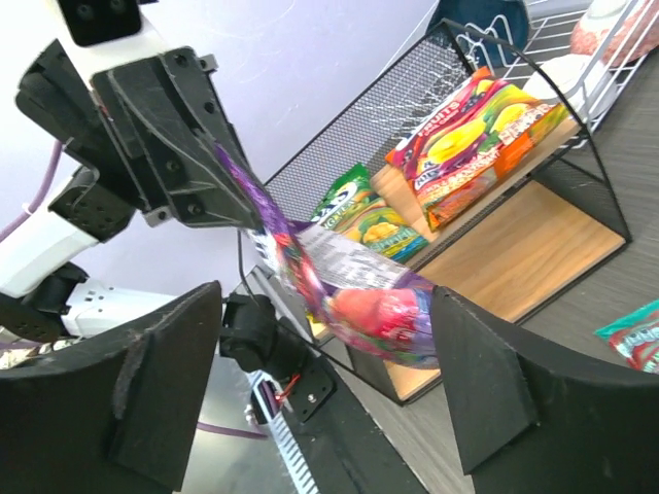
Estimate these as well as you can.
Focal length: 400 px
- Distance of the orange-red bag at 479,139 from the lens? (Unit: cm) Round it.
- 32 cm.
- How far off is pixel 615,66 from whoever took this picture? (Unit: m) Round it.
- 0.50 m.
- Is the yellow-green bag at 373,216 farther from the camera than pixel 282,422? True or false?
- False.
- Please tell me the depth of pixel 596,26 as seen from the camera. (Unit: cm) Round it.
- 51 cm.
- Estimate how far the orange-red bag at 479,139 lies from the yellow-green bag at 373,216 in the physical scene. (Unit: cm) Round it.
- 11 cm.
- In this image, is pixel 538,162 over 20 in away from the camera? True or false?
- False.
